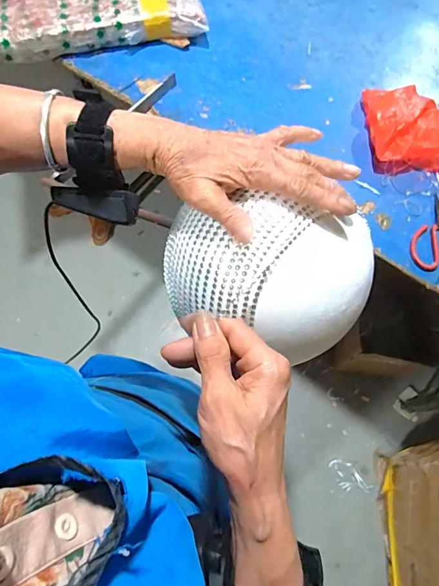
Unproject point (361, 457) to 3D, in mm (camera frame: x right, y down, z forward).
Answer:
(443, 510, 1222)

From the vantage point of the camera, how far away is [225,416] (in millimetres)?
225

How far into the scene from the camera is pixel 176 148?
0.30 meters

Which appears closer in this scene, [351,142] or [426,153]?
[426,153]

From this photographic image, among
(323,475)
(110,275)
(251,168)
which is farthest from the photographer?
(110,275)

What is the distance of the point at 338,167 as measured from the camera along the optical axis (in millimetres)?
309

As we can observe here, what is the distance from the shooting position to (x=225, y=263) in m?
0.30

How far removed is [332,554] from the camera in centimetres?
116.4

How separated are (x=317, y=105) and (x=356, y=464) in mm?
1027

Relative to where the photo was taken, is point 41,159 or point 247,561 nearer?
point 247,561

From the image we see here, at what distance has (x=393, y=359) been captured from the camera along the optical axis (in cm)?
109.9

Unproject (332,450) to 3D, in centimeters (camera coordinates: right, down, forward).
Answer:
(35.1, 48.9, 122.3)

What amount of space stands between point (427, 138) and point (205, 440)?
0.75m

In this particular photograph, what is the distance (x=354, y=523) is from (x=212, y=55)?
1.32 m

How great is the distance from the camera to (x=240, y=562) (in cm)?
23.5

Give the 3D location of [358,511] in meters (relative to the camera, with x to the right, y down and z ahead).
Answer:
(0.417, 0.653, 1.178)

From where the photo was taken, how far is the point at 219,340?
0.25 meters

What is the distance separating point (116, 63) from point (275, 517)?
0.93 metres

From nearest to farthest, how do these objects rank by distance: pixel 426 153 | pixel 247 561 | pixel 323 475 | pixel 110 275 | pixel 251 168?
1. pixel 247 561
2. pixel 251 168
3. pixel 426 153
4. pixel 323 475
5. pixel 110 275

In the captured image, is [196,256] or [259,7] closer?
[196,256]

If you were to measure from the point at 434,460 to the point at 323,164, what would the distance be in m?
0.91

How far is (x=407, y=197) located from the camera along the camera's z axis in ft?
2.35

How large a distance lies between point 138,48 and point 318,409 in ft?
3.67
